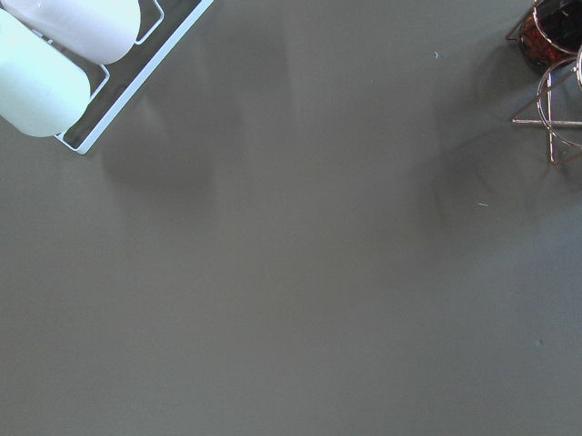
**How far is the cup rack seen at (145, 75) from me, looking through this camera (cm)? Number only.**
44.7

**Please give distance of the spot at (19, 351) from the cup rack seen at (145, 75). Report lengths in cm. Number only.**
30.6

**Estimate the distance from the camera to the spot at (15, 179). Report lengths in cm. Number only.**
43.9

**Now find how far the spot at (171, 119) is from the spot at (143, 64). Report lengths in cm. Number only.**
6.7

